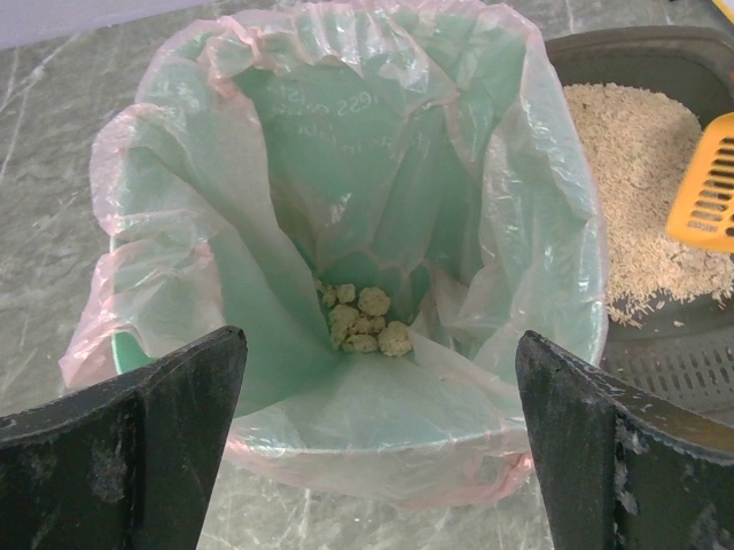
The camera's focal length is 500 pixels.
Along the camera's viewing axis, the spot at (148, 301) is twenty-two centimetres out.
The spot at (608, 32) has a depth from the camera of forty-seven centimetres.
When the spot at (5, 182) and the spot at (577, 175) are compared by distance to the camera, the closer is the spot at (577, 175).
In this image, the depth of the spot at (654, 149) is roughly forty-nine centimetres.
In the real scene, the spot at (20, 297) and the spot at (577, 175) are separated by fifty-one centimetres, point to point.
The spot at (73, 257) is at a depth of fifty centimetres.
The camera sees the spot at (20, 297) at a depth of forty-nine centimetres.
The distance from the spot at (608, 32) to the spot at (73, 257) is fifty-seven centimetres.
